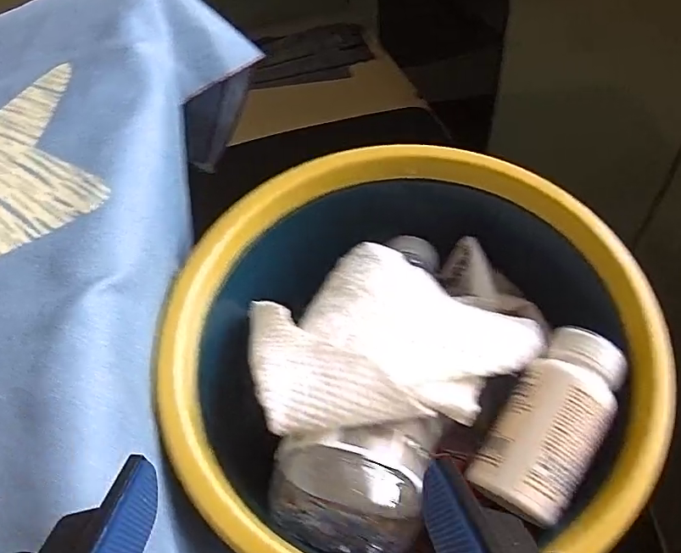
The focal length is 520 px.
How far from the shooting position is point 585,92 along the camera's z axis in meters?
0.650

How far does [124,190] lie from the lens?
0.721 ft

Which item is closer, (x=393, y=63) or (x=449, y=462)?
(x=449, y=462)

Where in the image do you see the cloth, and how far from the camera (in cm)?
(379, 350), 21.1 cm

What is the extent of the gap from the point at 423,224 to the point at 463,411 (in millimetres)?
131

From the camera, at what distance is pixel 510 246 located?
0.947 ft

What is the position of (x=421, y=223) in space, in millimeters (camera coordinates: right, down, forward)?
(48, -32, 305)

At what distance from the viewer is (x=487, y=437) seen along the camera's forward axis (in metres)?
0.222

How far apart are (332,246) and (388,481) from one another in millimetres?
155

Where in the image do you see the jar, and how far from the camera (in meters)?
(345,494), 0.190 meters

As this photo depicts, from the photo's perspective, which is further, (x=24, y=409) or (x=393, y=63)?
(x=393, y=63)

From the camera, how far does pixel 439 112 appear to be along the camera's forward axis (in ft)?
3.964

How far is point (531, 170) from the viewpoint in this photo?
87.9 cm

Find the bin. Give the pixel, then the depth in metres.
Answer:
(201, 427), 0.206 metres

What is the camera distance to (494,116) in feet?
3.114

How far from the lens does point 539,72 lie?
2.440 feet

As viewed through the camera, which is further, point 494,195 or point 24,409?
point 494,195

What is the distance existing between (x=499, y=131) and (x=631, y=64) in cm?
41.7

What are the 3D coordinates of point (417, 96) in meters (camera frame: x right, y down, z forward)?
(0.220, -0.503, 1.388)

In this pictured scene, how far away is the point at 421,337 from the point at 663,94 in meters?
0.508

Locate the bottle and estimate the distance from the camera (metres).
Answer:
(549, 427), 0.200 metres
